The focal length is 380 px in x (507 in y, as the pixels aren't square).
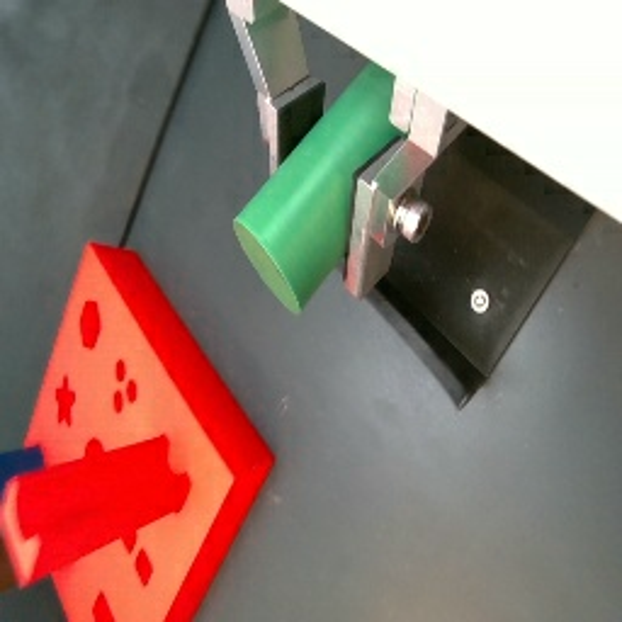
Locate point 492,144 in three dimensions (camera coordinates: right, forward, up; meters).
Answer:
(0.107, 0.214, 0.072)

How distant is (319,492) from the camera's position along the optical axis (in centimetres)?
27.8

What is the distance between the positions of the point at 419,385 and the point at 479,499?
60mm

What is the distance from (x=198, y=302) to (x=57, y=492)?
0.527 ft

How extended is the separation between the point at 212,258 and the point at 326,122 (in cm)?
21.8

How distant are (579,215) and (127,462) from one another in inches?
11.44

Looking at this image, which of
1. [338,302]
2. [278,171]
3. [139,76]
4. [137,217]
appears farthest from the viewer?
[137,217]

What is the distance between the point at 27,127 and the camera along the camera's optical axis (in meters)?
0.35

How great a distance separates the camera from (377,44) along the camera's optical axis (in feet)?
0.26

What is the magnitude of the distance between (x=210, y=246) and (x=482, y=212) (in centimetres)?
22.2

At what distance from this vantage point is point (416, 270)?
0.24 meters

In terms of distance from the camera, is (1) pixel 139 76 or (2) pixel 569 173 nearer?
(2) pixel 569 173

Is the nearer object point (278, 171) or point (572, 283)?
point (278, 171)

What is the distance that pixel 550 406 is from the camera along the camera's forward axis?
0.20m

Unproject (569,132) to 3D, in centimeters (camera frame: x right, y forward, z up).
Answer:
(4.2, 6.0, 2.2)

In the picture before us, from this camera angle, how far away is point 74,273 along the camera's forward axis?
403 mm

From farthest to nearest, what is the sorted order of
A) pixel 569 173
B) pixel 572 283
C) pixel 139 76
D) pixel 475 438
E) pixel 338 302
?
pixel 139 76, pixel 338 302, pixel 475 438, pixel 572 283, pixel 569 173

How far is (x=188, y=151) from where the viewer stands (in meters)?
0.36

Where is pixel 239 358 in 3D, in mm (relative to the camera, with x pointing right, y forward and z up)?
(-54, 320, -28)

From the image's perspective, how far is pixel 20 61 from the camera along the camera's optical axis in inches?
13.05

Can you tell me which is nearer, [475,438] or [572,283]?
[572,283]

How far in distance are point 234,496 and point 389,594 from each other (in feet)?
0.38

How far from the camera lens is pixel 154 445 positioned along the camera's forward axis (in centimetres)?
28.0
